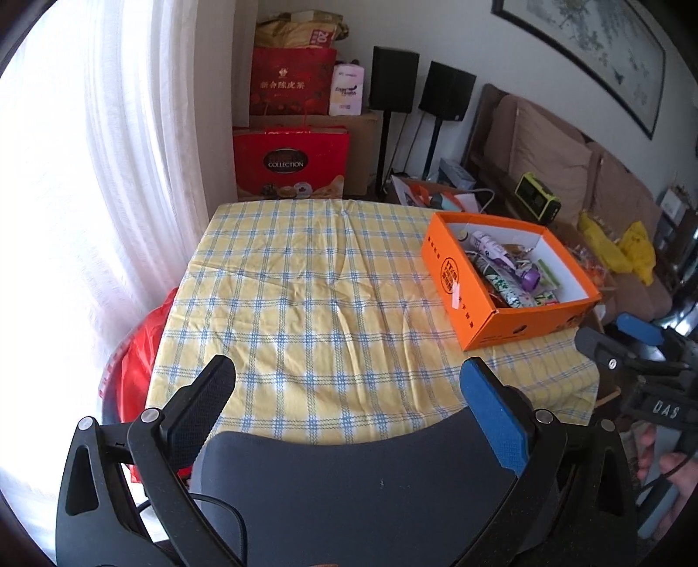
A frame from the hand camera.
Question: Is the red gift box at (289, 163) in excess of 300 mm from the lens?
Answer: yes

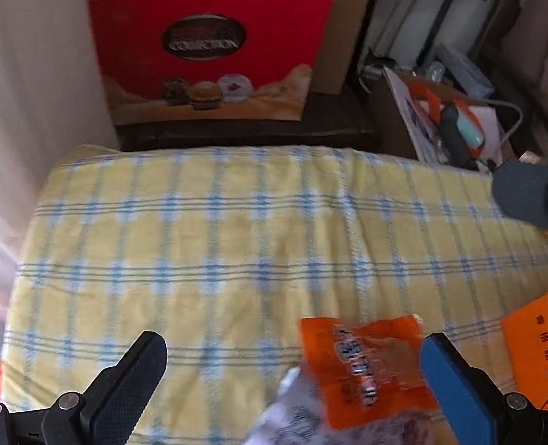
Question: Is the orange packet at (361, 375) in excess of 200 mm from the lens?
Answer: no

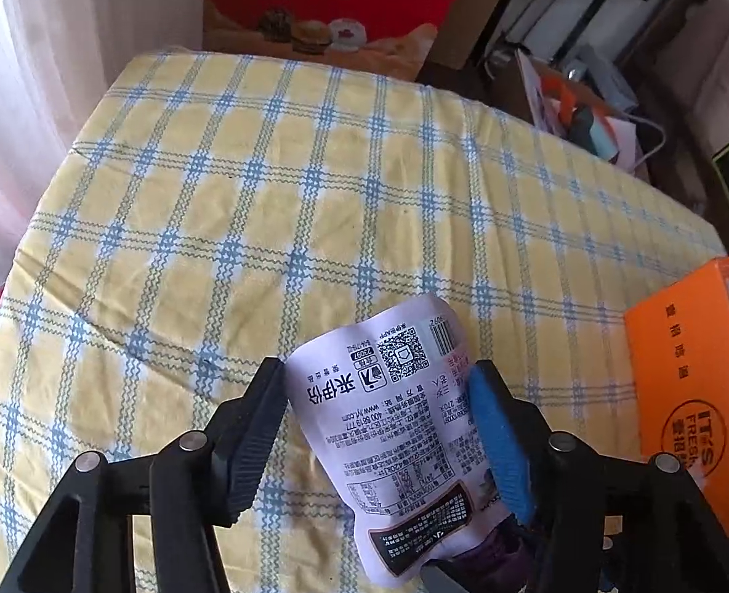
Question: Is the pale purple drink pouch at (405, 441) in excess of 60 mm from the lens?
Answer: yes

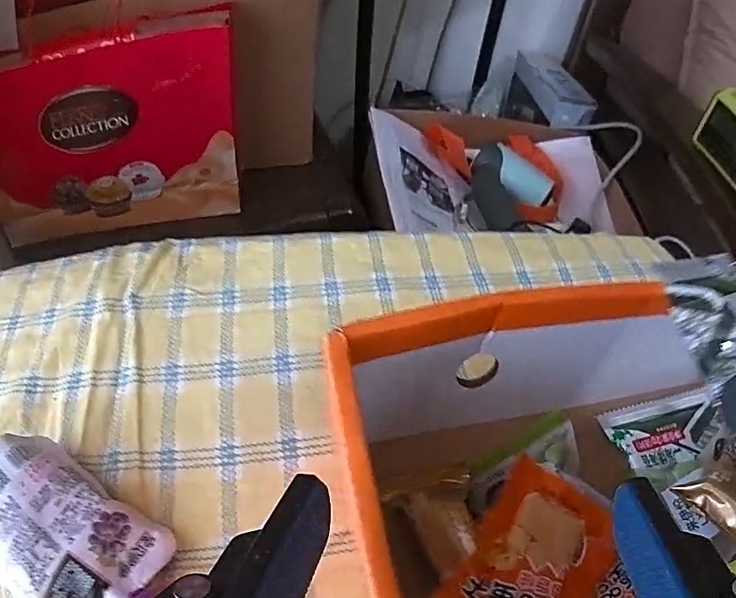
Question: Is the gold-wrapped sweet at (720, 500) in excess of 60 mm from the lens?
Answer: yes

